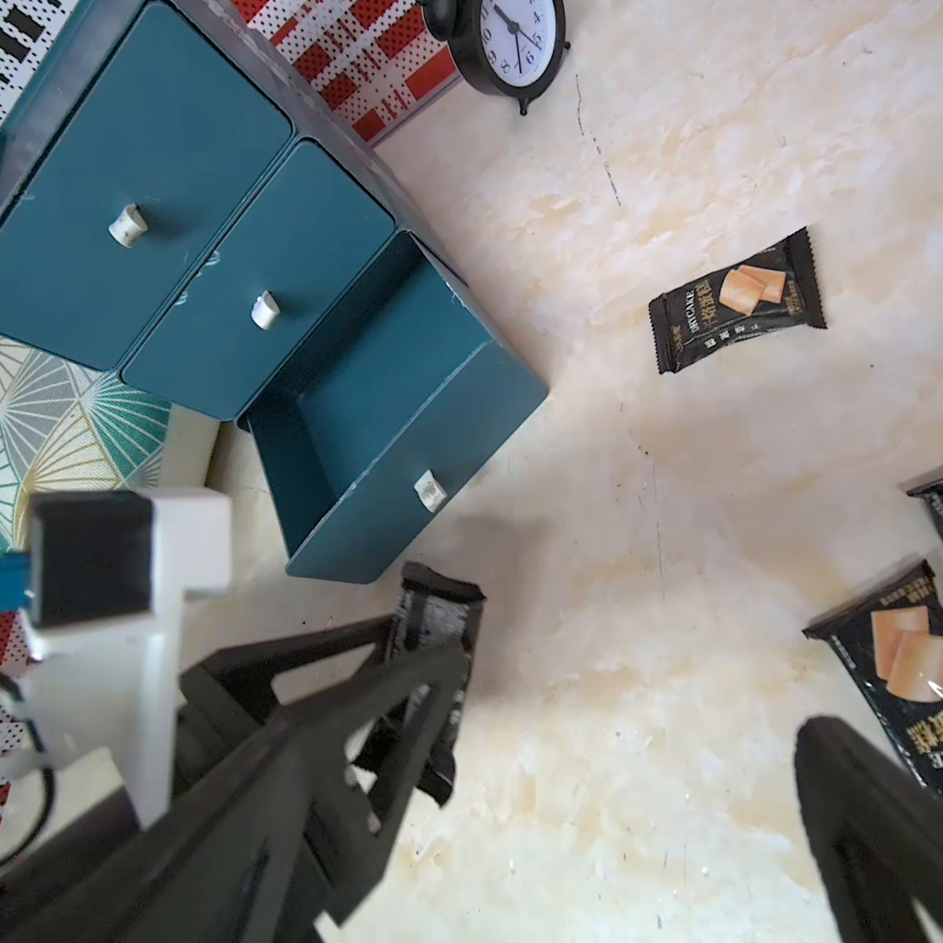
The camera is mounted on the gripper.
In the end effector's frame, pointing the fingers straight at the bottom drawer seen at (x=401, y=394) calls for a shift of 0.11m left and 0.05m down.
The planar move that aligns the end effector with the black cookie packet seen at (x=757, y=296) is 0.11m right and 0.04m up.
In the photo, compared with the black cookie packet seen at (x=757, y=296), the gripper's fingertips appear lower.
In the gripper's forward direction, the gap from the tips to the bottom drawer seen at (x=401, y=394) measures 0.32m.
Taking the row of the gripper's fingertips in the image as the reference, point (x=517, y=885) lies below it.
